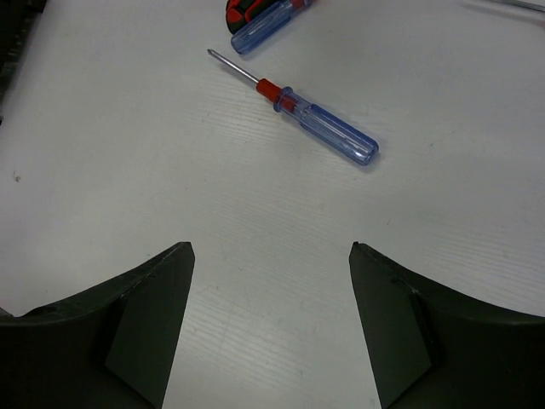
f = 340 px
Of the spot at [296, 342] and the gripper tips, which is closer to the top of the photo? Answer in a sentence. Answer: The gripper tips are nearer the top of the photo than the spot at [296, 342].
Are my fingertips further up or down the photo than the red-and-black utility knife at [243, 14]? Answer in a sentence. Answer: In the photo, the fingertips appear further down.
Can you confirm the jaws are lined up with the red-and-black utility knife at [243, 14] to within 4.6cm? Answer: Yes.
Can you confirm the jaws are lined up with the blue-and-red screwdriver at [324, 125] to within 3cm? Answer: No.
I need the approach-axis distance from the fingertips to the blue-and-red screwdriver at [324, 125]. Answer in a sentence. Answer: In the gripper's forward direction, the gap from the tips to the blue-and-red screwdriver at [324, 125] measures 14.1cm.
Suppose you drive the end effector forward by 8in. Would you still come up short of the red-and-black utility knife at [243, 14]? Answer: Yes.
